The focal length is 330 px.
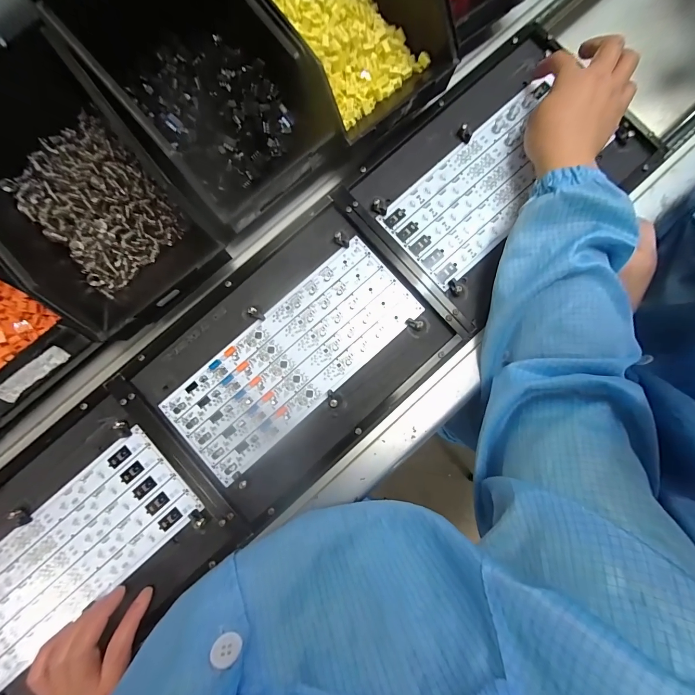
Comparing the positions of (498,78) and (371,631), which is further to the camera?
(498,78)

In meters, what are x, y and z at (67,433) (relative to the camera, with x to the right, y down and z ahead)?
(-0.308, 0.094, 0.368)

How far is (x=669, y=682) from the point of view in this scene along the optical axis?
0.141m

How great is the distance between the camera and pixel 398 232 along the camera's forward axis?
395 millimetres

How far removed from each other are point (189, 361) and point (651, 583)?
0.417m

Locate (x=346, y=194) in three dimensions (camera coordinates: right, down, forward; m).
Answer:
(-0.001, -0.178, 0.389)

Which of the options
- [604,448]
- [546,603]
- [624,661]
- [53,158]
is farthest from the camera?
[53,158]

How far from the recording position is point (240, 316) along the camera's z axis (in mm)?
385

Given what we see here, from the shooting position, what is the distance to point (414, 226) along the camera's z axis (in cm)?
39.5

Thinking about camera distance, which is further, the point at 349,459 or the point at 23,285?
the point at 349,459

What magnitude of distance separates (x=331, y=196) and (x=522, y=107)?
0.836 feet

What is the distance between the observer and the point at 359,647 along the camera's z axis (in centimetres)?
21.7

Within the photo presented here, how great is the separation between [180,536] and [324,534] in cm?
17.7

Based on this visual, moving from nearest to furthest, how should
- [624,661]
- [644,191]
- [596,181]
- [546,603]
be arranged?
1. [624,661]
2. [546,603]
3. [596,181]
4. [644,191]

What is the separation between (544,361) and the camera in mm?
310

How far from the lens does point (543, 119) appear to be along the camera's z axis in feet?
1.131

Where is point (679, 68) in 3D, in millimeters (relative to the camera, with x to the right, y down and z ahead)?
(529, -444, 534)

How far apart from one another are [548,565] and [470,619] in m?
0.063

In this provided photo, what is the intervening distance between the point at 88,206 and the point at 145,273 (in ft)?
0.293

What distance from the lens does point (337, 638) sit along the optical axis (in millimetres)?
225

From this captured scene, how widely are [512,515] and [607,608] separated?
0.072 m

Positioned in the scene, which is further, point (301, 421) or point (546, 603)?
point (301, 421)

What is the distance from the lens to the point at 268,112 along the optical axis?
337 mm
